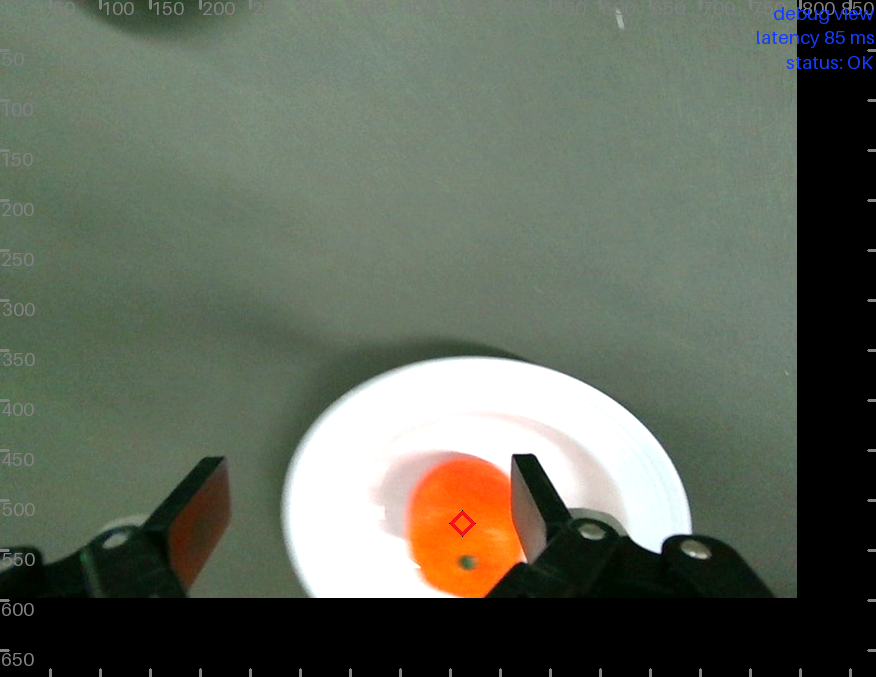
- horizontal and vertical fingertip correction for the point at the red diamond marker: 4.2 cm right, 6.1 cm down
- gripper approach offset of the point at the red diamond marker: 8.3 cm
